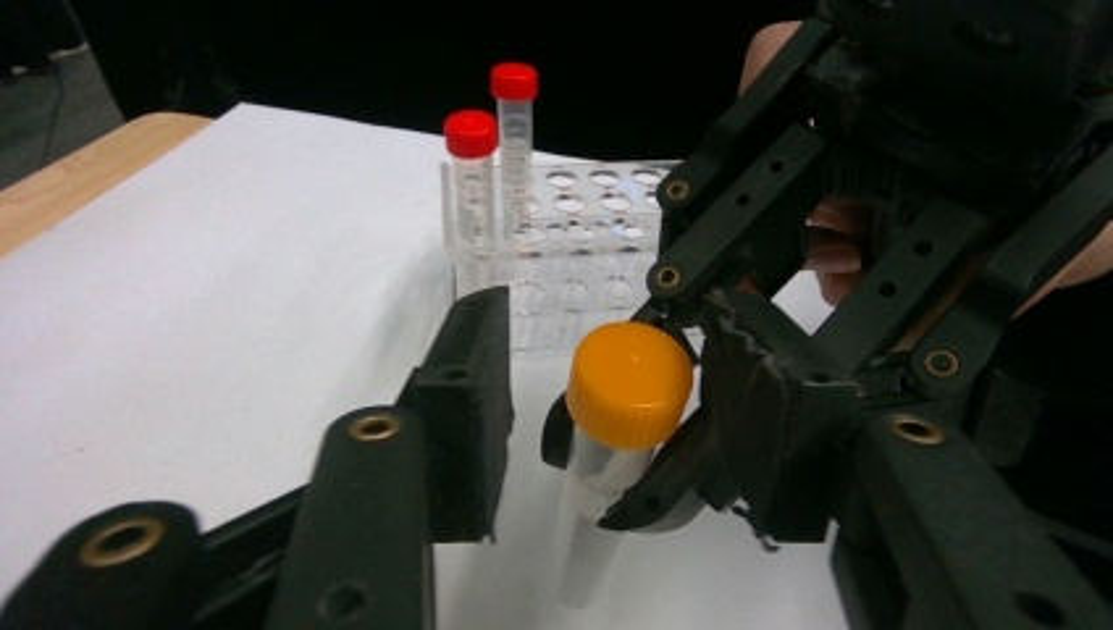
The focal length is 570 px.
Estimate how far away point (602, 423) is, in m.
0.10
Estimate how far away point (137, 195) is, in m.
0.39
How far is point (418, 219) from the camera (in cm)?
39.4
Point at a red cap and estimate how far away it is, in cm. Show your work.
Pixel: (468, 124)
Opposite edges: (444, 133), (497, 133)
Size in pixels = 497 - 444 = 53 px
Real size: about 2.1 cm
Distance from the camera = focal length * real size / size in pixels = 570 * 2.1 / 53 = 22.6 cm
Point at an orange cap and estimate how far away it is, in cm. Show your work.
Pixel: (628, 392)
Opposite edges: (608, 445), (648, 326)
Size in pixels = sqrt((648 - 608)^2 + (445 - 326)^2) = 126 px
Real size: about 2.2 cm
Distance from the camera = focal length * real size / size in pixels = 570 * 2.2 / 126 = 10.0 cm
